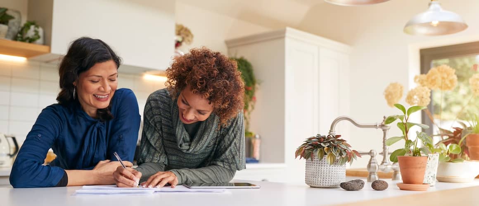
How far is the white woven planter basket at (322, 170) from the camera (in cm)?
153.9
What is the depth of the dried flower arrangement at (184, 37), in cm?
403.9
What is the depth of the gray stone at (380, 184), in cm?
148.6
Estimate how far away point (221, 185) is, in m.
1.43
